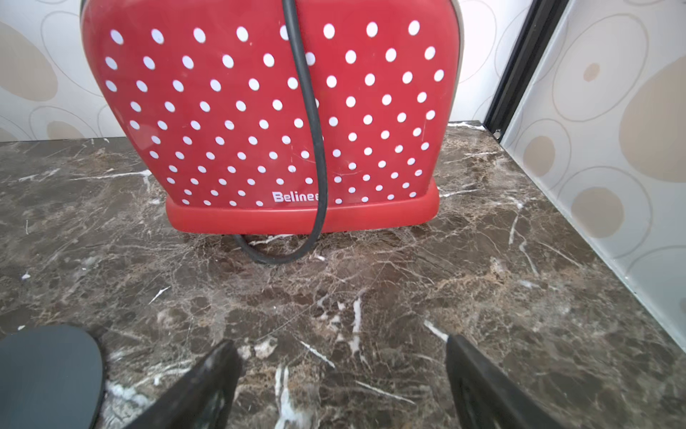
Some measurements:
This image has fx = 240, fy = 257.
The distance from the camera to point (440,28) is 138 millimetres.
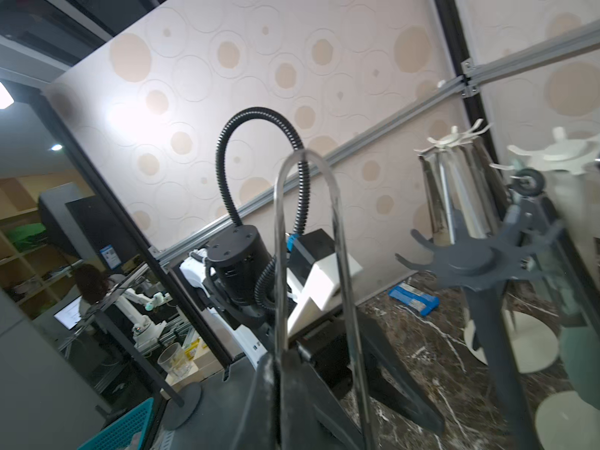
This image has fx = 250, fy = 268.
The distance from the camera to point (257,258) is 246 millimetres.
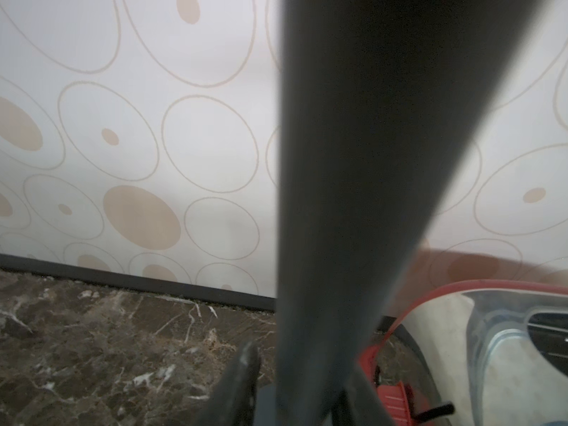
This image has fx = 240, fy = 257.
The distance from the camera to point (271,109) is 222 millimetres.
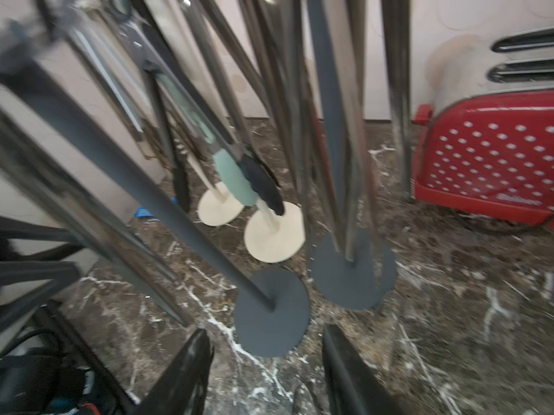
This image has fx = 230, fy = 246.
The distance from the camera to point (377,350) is 337 millimetres.
